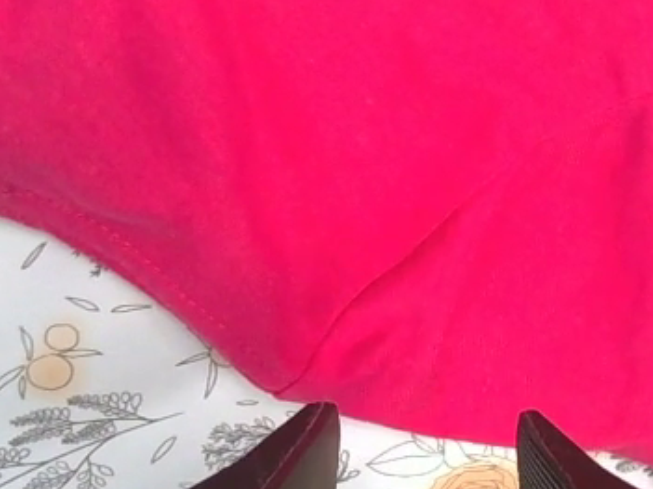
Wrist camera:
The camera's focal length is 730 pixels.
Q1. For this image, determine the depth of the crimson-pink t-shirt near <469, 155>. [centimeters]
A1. approximately 20.1 cm

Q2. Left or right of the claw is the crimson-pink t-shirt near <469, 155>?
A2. right

